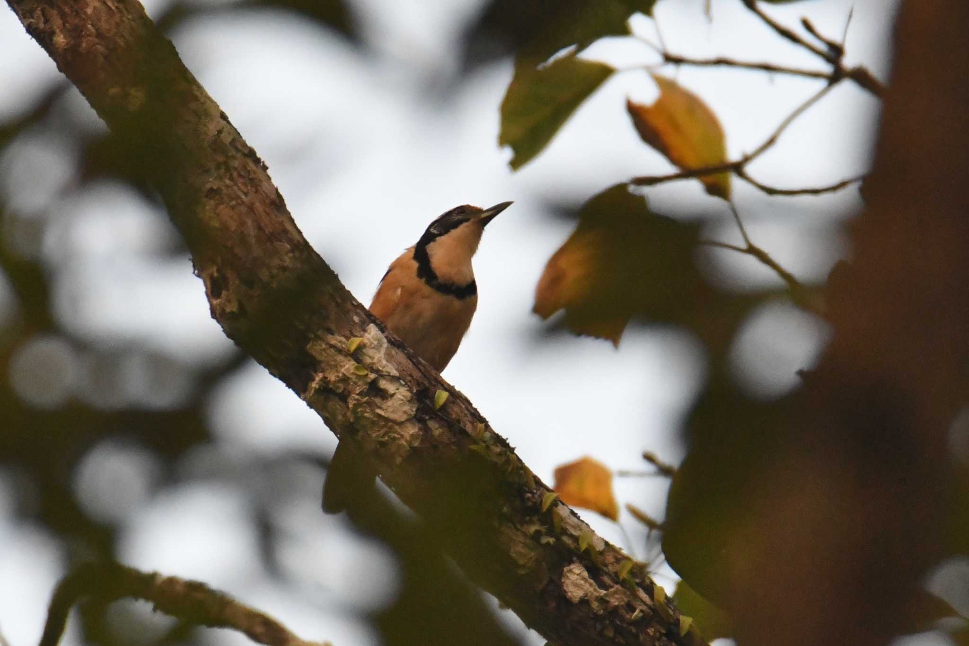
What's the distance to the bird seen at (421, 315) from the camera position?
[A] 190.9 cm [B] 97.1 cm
B
